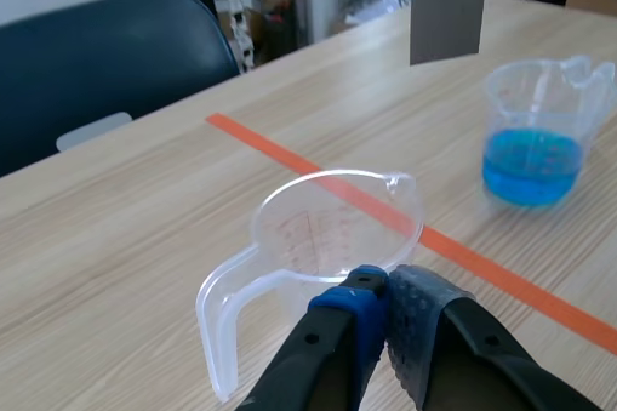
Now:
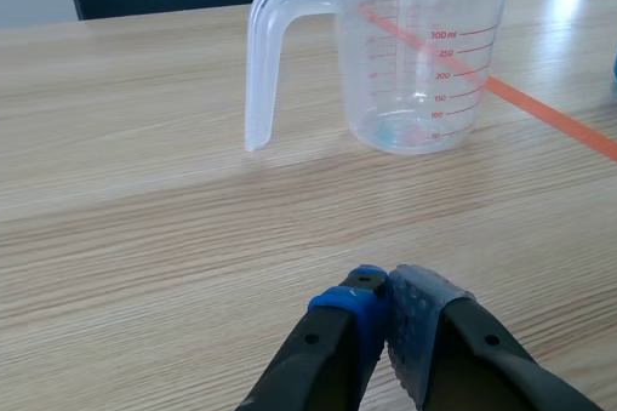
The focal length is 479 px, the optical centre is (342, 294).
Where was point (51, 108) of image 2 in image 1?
out of view
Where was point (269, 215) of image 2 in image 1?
out of view
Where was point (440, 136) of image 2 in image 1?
hidden
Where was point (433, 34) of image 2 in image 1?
hidden
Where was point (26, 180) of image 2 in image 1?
out of view
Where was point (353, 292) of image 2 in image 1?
on the gripper
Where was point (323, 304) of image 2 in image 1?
on the gripper
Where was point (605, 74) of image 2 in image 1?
[474, 172]
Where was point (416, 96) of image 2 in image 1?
hidden
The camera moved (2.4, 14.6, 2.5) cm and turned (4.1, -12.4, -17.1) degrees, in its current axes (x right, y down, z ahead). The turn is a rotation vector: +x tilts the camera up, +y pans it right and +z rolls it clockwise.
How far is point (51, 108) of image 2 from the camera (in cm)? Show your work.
In image 1: out of view, so can't triangulate
Depth by eye ≈ 32.7 cm
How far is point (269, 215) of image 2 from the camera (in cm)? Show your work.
In image 1: out of view, so can't triangulate
Depth by eye ≈ 22.8 cm
